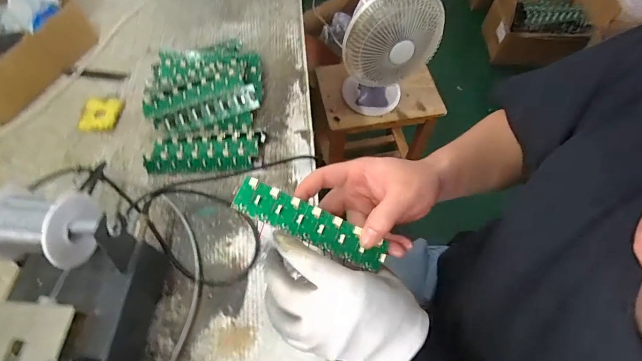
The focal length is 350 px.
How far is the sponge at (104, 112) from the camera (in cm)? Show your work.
Edges: (78, 128), (124, 101)
True size ≈ 7.7 cm
Size in the image = √((124 - 78)² + (128 - 101)²) = 53 px
Depth = focal length · true size / size in the image = 350 · 7.7 / 53 = 50.8 cm
